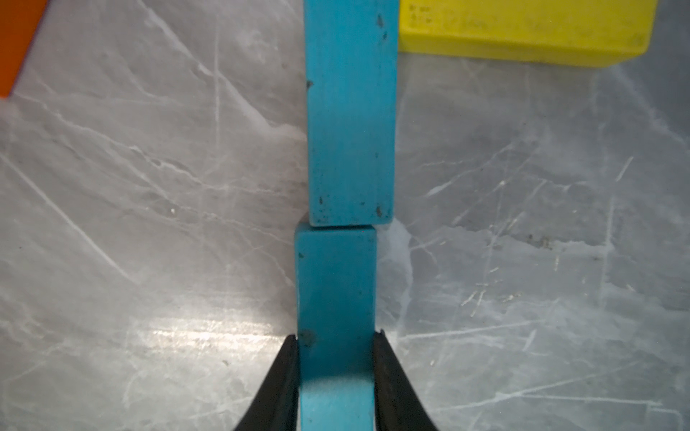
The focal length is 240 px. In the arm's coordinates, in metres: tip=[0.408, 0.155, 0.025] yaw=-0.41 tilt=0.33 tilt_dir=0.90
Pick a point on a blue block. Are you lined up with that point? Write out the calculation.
Blue block: at (336, 291)
Spot straight below the gripper: (339, 348)
Error right in the picture: about -0.002 m
Error up in the picture: about 0.025 m
Picture right, in the arm's axes = (cos(yaw), sin(yaw)) = (cos(-0.41), sin(-0.41)) = (0.917, -0.399)
Picture up, in the arm's axes = (-sin(yaw), cos(yaw)) = (0.399, 0.917)
Move = error right * picture right + error up * picture up = -0.002 * (0.917, -0.399) + 0.025 * (0.399, 0.917) = (0.008, 0.024) m
Target = tip + move = (0.408, 0.155) + (0.008, 0.024) = (0.416, 0.179) m
Distance to move = sqrt(0.008^2 + 0.024^2) = 0.025 m
Lined up (within 0.02 m)? 0.025 >= 0.02, so no
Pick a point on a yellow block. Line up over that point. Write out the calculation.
Yellow block: at (522, 29)
Spot straight below the gripper: (339, 348)
Error right in the picture: about 0.060 m
Error up in the picture: about 0.108 m
Picture right, in the arm's axes = (cos(yaw), sin(yaw)) = (cos(-0.41), sin(-0.41)) = (0.917, -0.399)
Picture up, in the arm's axes = (-sin(yaw), cos(yaw)) = (0.399, 0.917)
Move = error right * picture right + error up * picture up = 0.060 * (0.917, -0.399) + 0.108 * (0.399, 0.917) = (0.098, 0.075) m
Target = tip + move = (0.408, 0.155) + (0.098, 0.075) = (0.506, 0.230) m
Distance to move = sqrt(0.098^2 + 0.075^2) = 0.123 m
Lined up already (within 0.02 m)? 0.123 >= 0.02, so no
